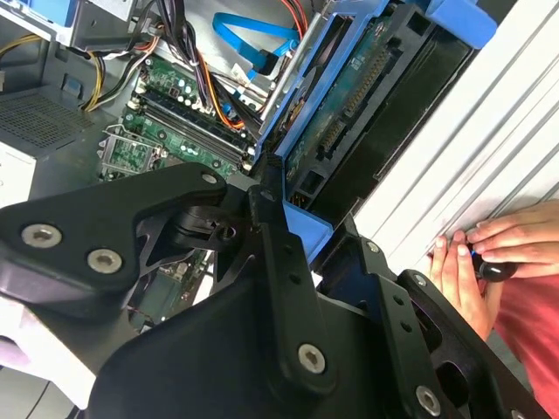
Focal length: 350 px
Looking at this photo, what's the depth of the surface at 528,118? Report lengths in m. 0.407 m
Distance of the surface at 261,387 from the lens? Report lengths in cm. 6.3 cm
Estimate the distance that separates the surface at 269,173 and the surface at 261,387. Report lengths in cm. 9.2 cm
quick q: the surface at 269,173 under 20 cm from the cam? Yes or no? yes
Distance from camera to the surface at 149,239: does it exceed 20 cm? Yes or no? no
